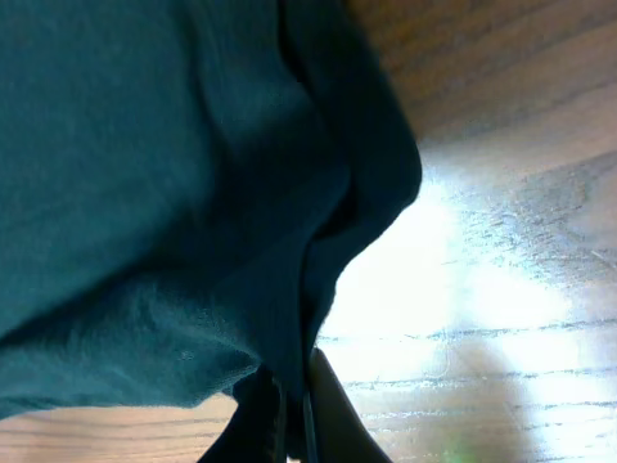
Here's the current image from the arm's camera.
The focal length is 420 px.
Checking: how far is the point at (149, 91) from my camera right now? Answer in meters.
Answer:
0.121 m.
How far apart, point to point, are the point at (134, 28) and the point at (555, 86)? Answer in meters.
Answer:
0.110 m.
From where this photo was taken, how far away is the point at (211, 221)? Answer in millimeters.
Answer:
139 mm.
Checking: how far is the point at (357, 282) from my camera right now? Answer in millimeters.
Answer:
144 mm.
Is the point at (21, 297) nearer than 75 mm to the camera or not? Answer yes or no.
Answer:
No.
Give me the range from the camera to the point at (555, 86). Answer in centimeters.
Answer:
10.1 cm.
